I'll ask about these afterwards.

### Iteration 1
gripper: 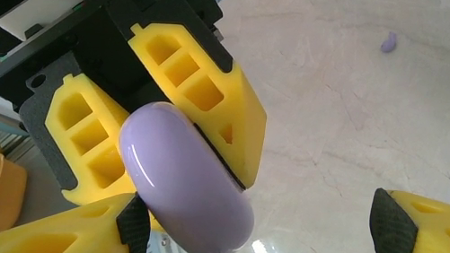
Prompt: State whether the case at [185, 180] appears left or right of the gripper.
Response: left


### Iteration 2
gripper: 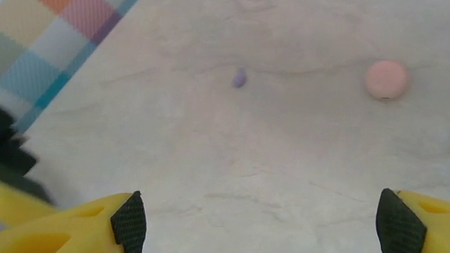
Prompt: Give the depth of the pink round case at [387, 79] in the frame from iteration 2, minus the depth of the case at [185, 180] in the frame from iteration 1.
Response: 33 centimetres

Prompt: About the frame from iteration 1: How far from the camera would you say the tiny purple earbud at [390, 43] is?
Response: 48 centimetres

